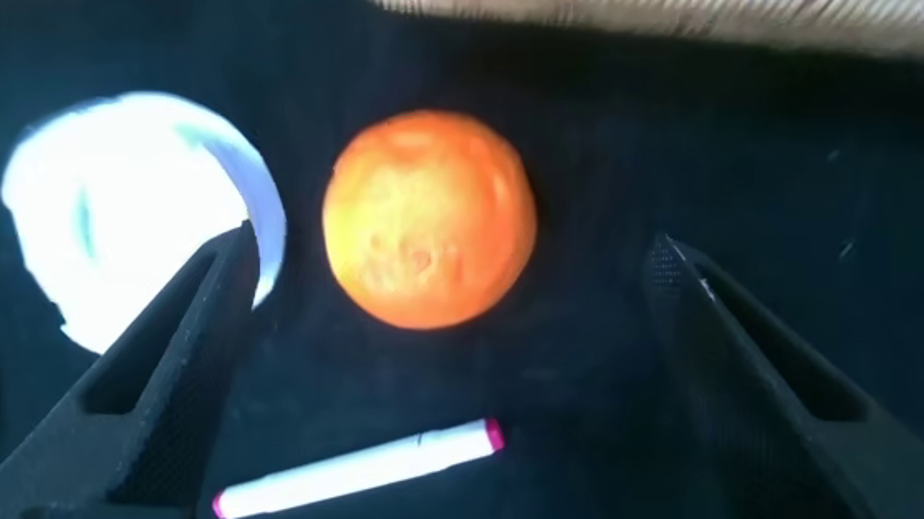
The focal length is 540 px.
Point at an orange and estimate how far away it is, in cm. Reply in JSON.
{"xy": [431, 204], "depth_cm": 15.2}
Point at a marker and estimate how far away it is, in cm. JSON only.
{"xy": [423, 453], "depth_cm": 24.9}
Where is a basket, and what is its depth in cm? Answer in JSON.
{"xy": [784, 9], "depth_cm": 12.7}
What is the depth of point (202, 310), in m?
0.093
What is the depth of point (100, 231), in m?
0.209
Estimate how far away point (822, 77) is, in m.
0.188
